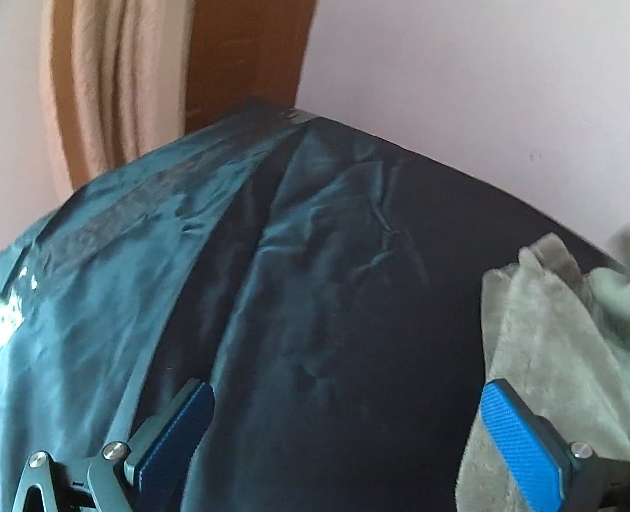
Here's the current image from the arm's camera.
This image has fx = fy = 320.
[INFO] depth of the spot at pixel (150, 193): 259 mm.
[INFO] the garment seen at (561, 329) depth: 160 mm.
[INFO] the teal sheet seen at (145, 267) distance from the spot at pixel (467, 392): 226 mm.
[INFO] camera-to-teal sheet seen at (145, 267) distance: 197 mm.
[INFO] the garment seen at (561, 329)–the spot at pixel (443, 26) distance: 1489 mm.
[INFO] farther object (the spot at pixel (467, 392) | the spot at pixel (443, 26)): The spot at pixel (443, 26).
[INFO] direct distance the spot at pixel (331, 33)–the spot at pixel (324, 469): 1795 mm.
[INFO] the spot at pixel (331, 33) camera distance: 1382 mm.
